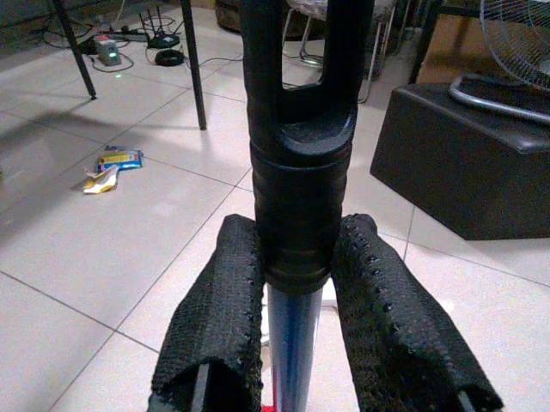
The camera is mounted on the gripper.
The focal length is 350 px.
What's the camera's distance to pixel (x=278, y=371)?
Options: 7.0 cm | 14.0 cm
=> 14.0 cm
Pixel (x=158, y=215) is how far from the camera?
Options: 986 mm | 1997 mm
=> 986 mm
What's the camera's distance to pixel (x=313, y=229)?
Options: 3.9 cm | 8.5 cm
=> 8.5 cm
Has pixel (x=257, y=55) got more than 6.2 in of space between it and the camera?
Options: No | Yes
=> No
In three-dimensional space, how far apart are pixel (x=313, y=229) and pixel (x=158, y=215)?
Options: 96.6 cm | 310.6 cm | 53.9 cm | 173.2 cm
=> 96.6 cm
